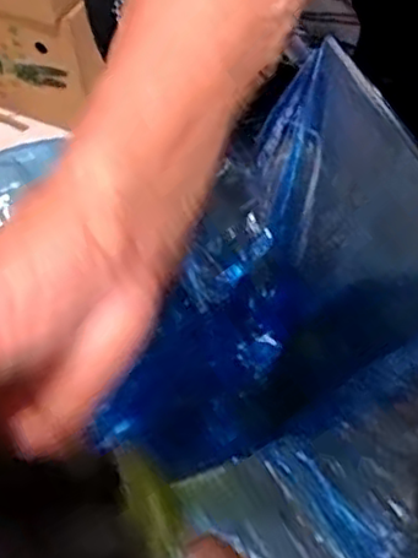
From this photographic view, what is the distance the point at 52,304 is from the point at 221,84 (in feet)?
0.40

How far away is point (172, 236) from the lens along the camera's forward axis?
0.28 m

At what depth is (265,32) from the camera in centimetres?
33.4

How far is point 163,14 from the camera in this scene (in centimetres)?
30.4

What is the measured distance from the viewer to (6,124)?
0.98m

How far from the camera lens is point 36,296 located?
235 mm

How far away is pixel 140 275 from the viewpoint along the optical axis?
0.27 meters

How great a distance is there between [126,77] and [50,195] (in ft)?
0.18

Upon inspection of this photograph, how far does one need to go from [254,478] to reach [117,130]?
0.17 metres

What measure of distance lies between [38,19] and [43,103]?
0.429 feet

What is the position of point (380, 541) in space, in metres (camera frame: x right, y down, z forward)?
(0.072, 0.108, 0.357)

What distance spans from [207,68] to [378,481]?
0.18 meters

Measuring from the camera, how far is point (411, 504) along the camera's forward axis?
34.4 cm

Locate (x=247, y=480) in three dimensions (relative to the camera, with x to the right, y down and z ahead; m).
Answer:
(0.016, 0.086, 0.363)

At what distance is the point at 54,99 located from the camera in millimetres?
922

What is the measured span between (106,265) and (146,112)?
63 mm

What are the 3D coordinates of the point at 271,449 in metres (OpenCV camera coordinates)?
(0.027, 0.074, 0.369)

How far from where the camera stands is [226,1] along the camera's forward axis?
311 mm
